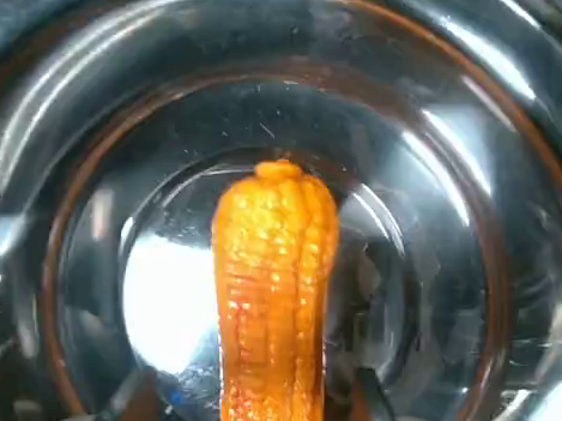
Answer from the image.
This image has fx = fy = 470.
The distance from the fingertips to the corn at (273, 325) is 2.3 cm.
